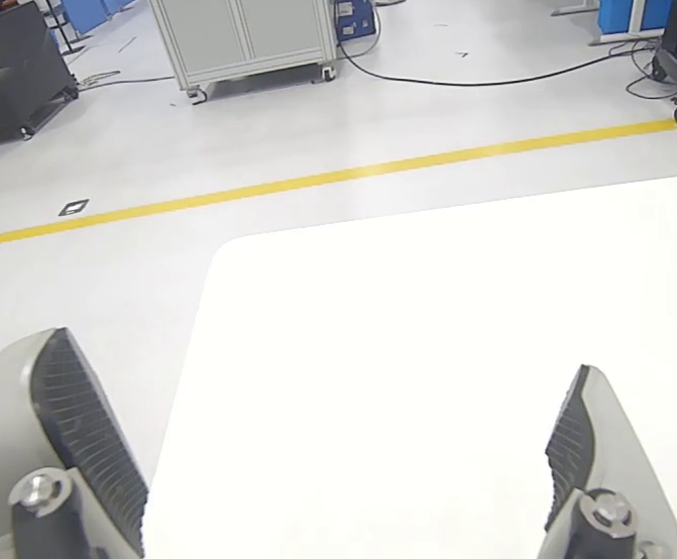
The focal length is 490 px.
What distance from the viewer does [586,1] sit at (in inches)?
128.97

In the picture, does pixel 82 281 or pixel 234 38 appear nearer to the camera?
pixel 82 281

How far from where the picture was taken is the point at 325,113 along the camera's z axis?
256.8 centimetres

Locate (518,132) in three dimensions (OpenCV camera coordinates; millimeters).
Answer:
(741, -601, 2061)

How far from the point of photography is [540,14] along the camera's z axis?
3.363 metres

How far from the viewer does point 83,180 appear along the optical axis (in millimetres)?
2463

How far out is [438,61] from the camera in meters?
2.937

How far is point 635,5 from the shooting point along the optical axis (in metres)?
2.584

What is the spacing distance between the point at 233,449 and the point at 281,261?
0.192 metres

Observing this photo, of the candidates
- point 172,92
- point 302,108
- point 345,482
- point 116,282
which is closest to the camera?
point 345,482

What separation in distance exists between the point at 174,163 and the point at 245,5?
1.051 meters

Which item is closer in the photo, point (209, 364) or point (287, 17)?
point (209, 364)

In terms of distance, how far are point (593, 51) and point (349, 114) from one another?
53.61 inches

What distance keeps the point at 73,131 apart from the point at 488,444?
3470mm

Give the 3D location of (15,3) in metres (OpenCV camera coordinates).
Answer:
(-2.125, -1.816, 3.320)

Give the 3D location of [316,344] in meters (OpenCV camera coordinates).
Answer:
(-0.016, 0.048, 0.359)

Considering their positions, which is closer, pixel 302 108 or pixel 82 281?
pixel 82 281

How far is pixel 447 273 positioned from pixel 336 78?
9.285ft

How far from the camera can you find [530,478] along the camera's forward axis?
251 millimetres

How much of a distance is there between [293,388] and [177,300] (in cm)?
132.7

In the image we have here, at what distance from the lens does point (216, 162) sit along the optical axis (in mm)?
2327

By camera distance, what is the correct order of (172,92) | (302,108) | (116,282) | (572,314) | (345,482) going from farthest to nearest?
(172,92) → (302,108) → (116,282) → (572,314) → (345,482)

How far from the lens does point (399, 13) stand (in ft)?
13.075
